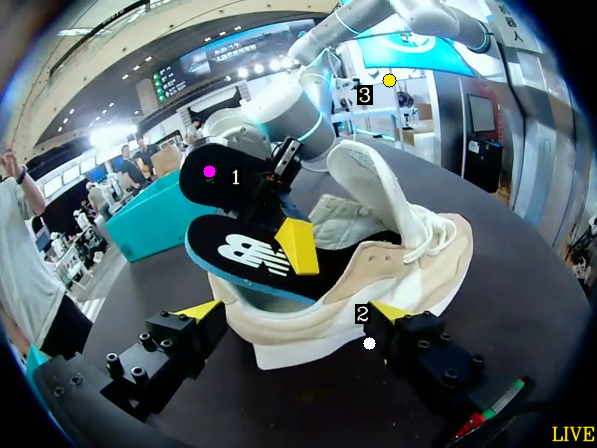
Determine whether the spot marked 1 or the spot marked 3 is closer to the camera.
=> the spot marked 1
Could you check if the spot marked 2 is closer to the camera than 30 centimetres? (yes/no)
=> yes
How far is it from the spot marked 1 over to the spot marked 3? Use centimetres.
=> 419 centimetres
